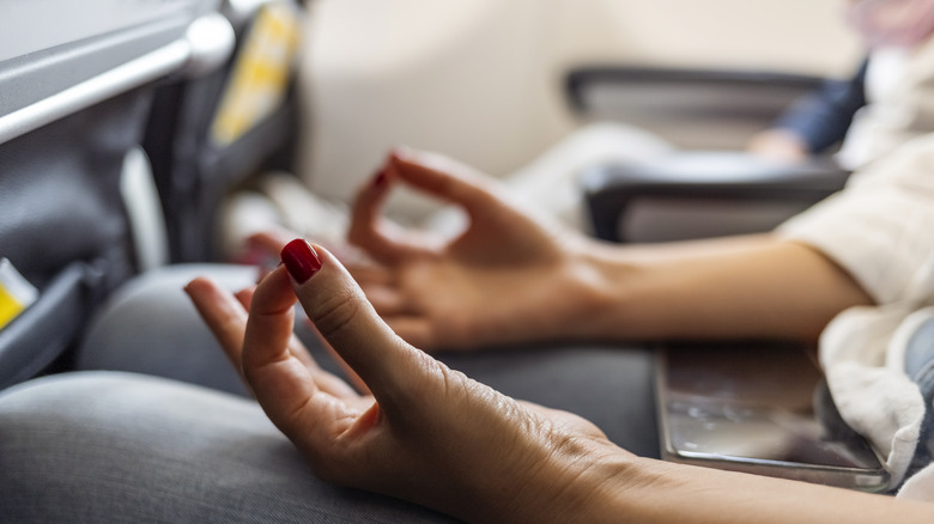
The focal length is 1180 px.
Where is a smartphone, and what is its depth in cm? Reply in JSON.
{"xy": [758, 416], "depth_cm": 58.2}
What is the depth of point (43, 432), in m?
0.53
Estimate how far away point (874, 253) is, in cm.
63.3
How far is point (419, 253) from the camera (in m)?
0.72
